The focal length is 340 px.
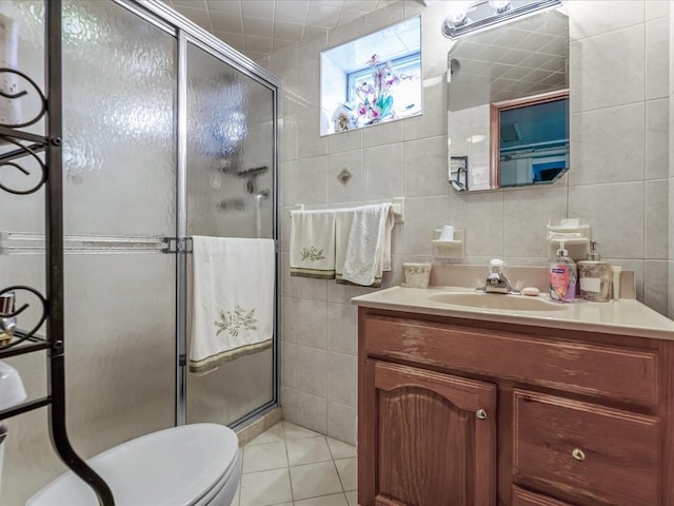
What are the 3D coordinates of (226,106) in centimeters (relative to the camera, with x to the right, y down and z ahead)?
(-52, -69, 162)

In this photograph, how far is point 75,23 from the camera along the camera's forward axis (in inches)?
43.2

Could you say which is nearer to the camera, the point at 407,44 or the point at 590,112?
the point at 590,112

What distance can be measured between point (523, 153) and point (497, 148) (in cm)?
10

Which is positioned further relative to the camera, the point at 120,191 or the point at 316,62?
the point at 316,62

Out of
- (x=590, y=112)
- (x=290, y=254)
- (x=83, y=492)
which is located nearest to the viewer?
(x=83, y=492)

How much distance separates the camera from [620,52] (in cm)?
116

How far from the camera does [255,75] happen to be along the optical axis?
1.78m

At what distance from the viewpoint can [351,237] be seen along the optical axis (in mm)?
1558

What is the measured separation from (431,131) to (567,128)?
0.50 meters

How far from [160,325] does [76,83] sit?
0.88 meters

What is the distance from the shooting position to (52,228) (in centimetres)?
67

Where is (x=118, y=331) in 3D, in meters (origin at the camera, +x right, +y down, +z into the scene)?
(-0.78, 0.28, 1.24)

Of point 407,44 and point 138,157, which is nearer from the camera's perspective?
point 138,157

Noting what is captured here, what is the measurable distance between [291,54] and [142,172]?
1.11m

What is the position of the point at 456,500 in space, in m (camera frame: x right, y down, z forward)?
(0.34, 0.69, 0.97)

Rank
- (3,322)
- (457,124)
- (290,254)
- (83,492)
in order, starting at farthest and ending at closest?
(290,254) → (457,124) → (83,492) → (3,322)

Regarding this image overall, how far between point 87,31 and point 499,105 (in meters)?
1.47

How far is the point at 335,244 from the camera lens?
1638 mm

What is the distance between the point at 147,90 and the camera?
129 cm

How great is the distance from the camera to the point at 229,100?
5.37 ft

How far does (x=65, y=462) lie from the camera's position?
68 centimetres

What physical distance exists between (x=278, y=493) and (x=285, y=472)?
5.1 inches
